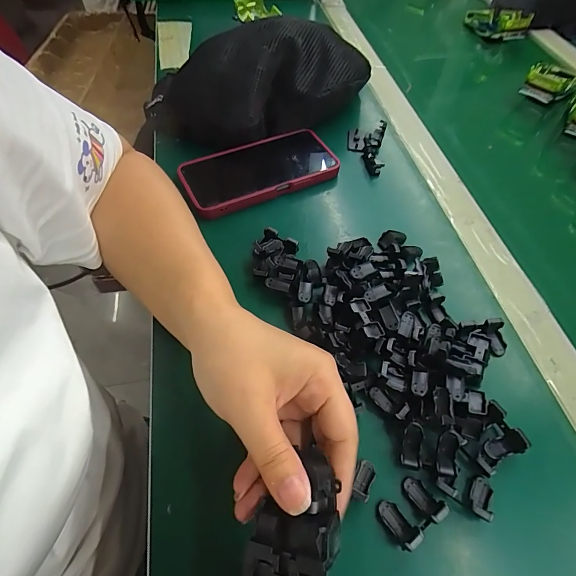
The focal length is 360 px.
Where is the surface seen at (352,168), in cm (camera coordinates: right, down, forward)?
(7.6, -14.1, 43.0)

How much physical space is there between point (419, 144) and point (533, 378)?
0.296m

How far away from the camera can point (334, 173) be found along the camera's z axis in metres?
0.407

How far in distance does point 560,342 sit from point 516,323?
1.38 inches

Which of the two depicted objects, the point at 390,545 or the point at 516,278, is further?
the point at 516,278

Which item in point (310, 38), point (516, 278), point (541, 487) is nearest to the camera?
point (541, 487)

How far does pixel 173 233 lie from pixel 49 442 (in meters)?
0.148

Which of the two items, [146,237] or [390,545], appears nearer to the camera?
[390,545]

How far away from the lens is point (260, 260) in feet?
1.101

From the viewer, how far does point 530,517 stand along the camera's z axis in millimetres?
235

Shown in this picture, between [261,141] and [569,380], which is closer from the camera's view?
[569,380]

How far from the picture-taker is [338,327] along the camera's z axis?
288mm

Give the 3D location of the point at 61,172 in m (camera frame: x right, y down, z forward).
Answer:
(-0.141, -0.072, 0.226)

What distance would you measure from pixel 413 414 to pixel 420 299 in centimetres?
9.6

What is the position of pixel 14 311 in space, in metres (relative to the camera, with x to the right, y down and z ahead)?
(-0.152, 0.013, 0.203)

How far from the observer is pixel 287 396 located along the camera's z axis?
7.54 inches

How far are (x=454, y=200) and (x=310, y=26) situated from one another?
0.255 metres

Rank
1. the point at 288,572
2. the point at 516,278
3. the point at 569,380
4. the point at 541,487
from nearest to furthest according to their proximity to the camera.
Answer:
the point at 288,572
the point at 541,487
the point at 569,380
the point at 516,278

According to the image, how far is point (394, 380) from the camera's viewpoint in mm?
269

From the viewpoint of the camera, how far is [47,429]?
20.4 centimetres

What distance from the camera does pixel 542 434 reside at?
26.1 centimetres

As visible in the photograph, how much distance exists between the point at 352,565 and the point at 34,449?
0.192 m

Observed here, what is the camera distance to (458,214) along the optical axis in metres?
0.377
